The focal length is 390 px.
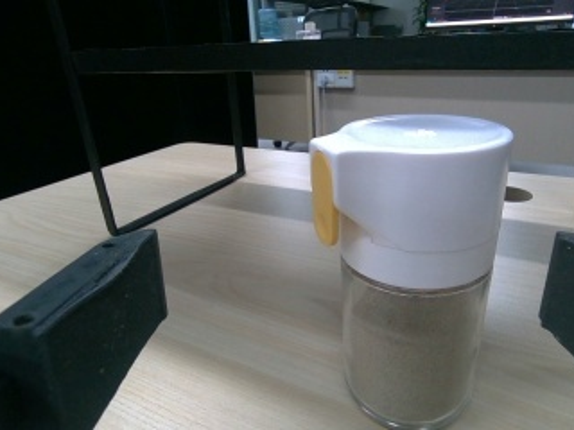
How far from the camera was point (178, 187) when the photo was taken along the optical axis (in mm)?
449

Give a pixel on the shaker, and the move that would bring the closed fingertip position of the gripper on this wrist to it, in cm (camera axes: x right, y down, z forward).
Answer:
(417,269), offset (2.5, 1.1, 1.1)

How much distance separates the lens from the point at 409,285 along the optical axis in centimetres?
12.6

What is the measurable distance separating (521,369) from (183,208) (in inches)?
12.00

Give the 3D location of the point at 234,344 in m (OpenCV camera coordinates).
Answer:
(-0.028, 0.069, 0.209)

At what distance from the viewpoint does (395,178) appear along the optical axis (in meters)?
0.110

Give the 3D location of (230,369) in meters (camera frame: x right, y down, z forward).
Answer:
(-0.027, 0.076, 0.192)

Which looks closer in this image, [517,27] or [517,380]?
[517,380]

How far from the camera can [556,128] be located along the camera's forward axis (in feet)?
4.645

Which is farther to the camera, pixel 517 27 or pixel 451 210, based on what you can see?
pixel 517 27

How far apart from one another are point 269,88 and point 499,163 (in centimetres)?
184.4

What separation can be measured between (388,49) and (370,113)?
1631mm

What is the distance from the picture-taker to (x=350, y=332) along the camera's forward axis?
155 millimetres

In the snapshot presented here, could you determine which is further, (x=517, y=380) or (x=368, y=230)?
(x=517, y=380)

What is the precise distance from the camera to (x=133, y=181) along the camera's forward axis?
47.6 centimetres

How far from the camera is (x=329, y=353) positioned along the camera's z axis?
198 millimetres

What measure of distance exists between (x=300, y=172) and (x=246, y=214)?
126mm

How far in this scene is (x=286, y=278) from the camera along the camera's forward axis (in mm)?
263
